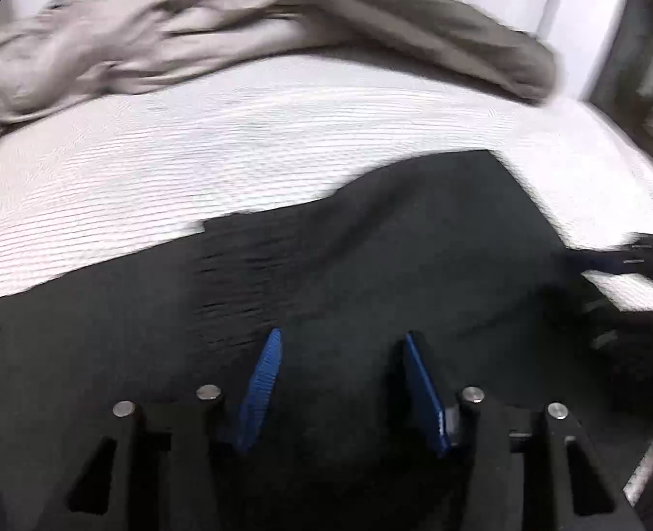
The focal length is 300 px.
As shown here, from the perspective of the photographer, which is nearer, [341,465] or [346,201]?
[341,465]

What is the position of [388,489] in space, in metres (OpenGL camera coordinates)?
(0.024, -0.093, -0.098)

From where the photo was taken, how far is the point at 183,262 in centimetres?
16.1

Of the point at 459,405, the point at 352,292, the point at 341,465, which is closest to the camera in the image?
the point at 459,405

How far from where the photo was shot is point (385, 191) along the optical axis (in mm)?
190

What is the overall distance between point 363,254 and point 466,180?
115mm

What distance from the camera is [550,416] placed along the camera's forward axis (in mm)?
61

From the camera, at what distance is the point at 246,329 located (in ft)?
0.453

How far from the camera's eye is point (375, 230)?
174 millimetres

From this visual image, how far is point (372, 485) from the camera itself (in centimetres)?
10.0

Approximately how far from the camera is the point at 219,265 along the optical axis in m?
0.160

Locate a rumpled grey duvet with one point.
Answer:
[252,36]

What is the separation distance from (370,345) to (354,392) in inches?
0.92

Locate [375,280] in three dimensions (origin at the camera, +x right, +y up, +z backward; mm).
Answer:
(25, -8, -156)

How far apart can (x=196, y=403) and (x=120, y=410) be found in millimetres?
26

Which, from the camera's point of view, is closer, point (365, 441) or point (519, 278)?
point (365, 441)

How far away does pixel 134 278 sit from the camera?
15.2 centimetres

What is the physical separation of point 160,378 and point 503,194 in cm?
26.2

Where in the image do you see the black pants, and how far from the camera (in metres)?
(397, 255), 0.166 metres

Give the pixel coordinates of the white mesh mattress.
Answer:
[203,158]
